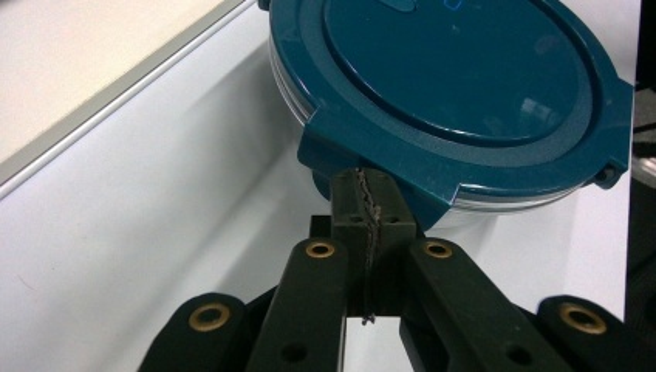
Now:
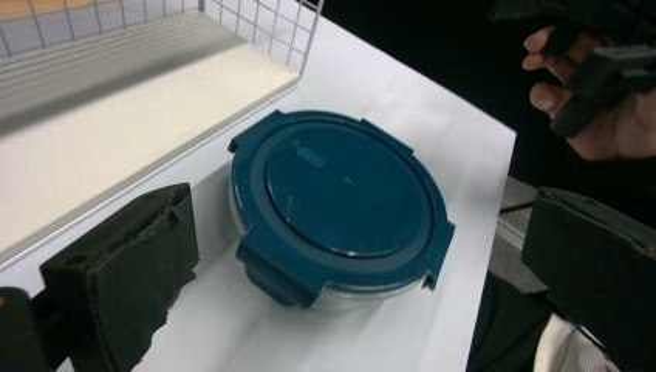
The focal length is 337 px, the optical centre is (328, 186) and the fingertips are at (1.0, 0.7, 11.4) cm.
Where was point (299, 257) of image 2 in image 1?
[407, 148]
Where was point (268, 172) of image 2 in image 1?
[328, 22]
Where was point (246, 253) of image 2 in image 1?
[317, 149]
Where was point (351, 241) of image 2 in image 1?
[479, 118]
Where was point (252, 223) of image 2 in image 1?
[321, 102]
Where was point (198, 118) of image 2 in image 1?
out of view
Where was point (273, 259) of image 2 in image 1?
[363, 155]
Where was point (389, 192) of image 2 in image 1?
[519, 44]
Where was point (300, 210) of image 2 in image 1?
[391, 75]
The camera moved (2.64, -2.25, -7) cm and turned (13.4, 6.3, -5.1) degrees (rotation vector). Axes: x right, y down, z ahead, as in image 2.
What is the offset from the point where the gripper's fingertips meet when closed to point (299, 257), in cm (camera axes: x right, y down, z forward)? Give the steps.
In image 1: (407, 148)
Lens distortion: small
With the camera's turn undone = (407, 148) rotated by (-13.4, -6.3, 5.1) degrees = (368, 233)
Parallax in x = 368 - 299 = 69 px
Pixels from centre = 368 - 328 = 40 px
Depth = (focal length * move right - pixels from centre * move ahead) / parallax = (337 * 2.64 - 40 * (-7)) / 69 = (889.68 - (-280)) / 69 = 1169.68 / 69 = 17.0 cm
Right of the camera = (x - centre x) * depth / focal length = (299 - 328) * 17.0 / 337 = -1.5 cm
Down from the camera = (y - centre y) * depth / focal length = (257 - 186) * 17.0 / 337 = 3.6 cm
From the fingertips = (right, down, depth) - fingertips = (-1.5, 3.6, 17.0) - (1.0, 0.7, 11.4) = (-2.5, 2.9, 5.6) cm
Between the fingers? no
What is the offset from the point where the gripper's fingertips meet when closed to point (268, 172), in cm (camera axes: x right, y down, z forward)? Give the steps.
In image 1: (328, 22)
Lens distortion: small
With the camera's turn undone = (328, 22) rotated by (-13.4, -6.3, 5.1) degrees = (302, 110)
Parallax in y = 110 - 172 = -62 px
Pixels from centre = 110 - 186 = -76 px
Depth = (focal length * move down - pixels from centre * move ahead) / parallax = (337 * (-2.25) - (-76) * (-7)) / (-62) = (-758.25 - 532) / (-62) = -1290.25 / (-62) = 20.8 cm
Right of the camera = (x - centre x) * depth / focal length = (268 - 328) * 20.8 / 337 = -3.7 cm
Down from the camera = (y - centre y) * depth / focal length = (172 - 186) * 20.8 / 337 = -0.9 cm
From the fingertips = (right, down, depth) - fingertips = (-3.7, -0.9, 20.8) - (1.0, 0.7, 11.4) = (-4.7, -1.6, 9.4) cm
Between the fingers? no
